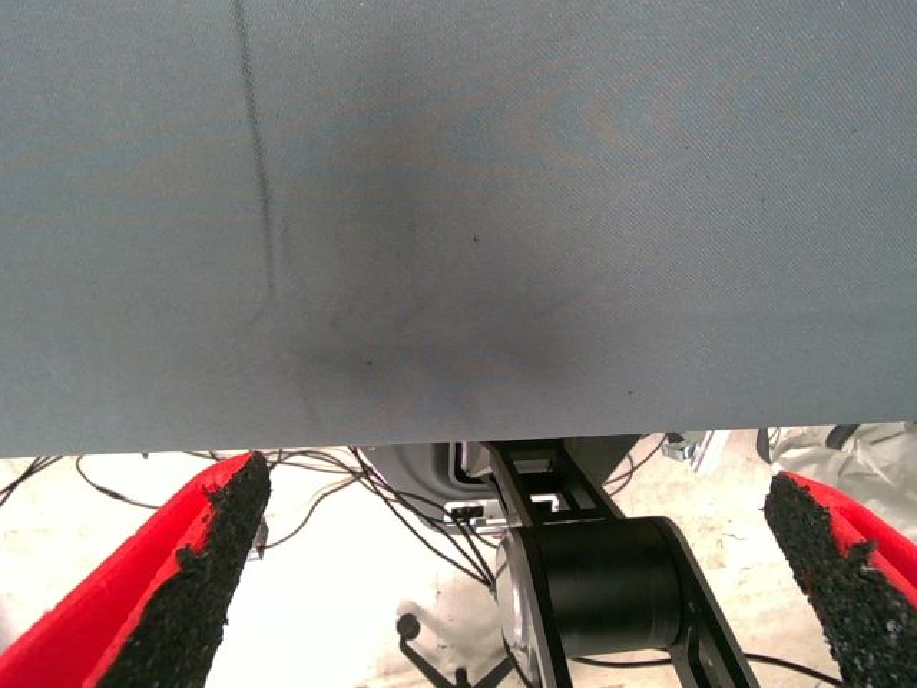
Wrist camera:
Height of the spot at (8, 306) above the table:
0.000 m
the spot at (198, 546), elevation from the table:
0.129 m
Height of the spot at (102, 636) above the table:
0.141 m
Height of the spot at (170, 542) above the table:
0.129 m
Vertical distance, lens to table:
0.186 m
